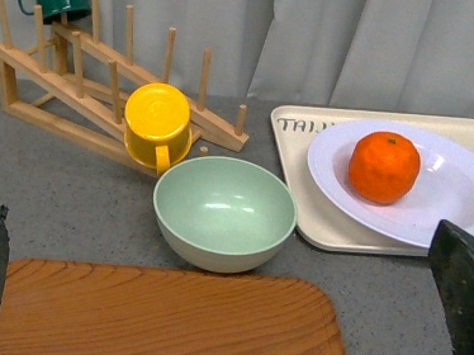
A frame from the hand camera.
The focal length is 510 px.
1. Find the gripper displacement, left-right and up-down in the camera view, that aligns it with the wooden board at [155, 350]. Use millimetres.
20 mm left; 274 mm down
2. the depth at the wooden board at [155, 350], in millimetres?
398 mm
